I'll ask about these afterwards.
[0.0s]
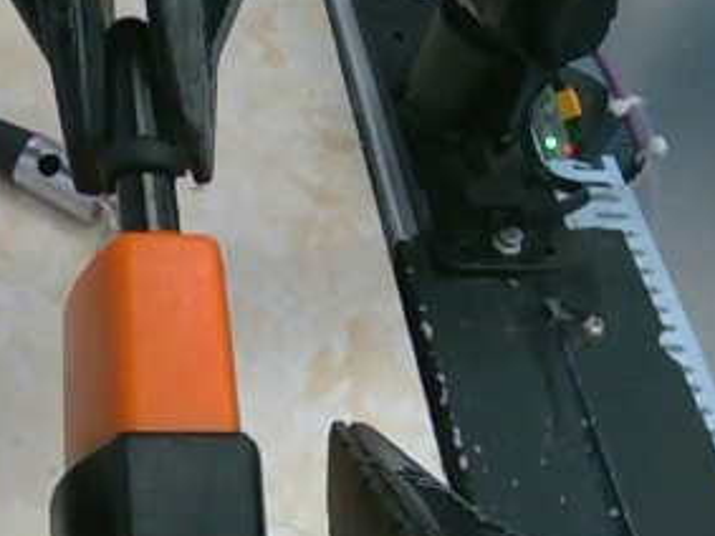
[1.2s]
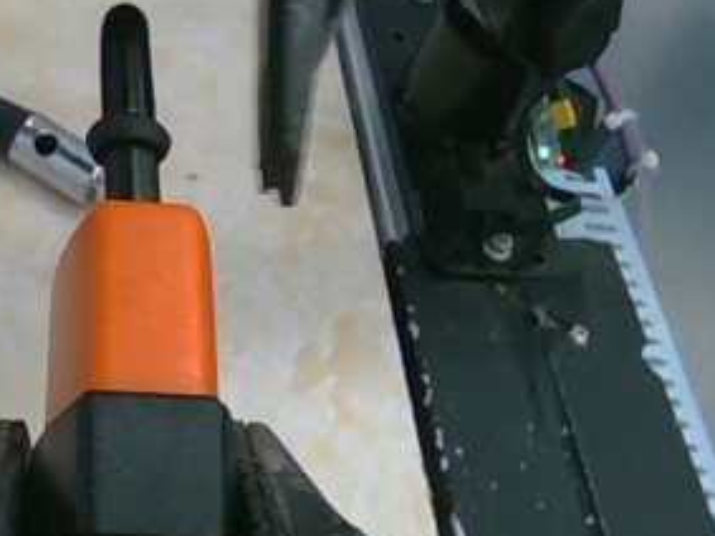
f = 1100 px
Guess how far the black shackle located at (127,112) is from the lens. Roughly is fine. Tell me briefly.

Looks like 147 mm.

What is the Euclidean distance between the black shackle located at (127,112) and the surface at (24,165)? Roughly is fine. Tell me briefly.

approx 330 mm

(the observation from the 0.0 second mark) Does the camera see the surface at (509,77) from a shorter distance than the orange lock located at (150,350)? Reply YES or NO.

NO

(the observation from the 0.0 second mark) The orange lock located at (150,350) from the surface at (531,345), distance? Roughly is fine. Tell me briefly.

Close to 398 mm.

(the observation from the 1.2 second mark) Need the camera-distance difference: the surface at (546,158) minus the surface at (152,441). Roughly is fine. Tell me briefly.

Roughly 479 mm farther from the camera.

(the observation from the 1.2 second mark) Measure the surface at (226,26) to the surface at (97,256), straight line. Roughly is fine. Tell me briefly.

I'd say 468 mm.

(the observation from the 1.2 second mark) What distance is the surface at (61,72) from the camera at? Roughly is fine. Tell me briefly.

Somewhere near 510 mm.

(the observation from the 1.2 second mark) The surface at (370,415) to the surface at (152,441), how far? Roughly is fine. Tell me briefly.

Estimated: 352 mm.

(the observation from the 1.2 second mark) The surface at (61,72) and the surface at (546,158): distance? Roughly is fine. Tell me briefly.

About 249 mm, straight-line.

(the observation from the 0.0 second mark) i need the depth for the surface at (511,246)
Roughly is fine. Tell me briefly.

Approximately 520 mm.

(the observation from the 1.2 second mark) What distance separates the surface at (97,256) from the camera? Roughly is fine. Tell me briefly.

It's roughly 120 mm from the lens.

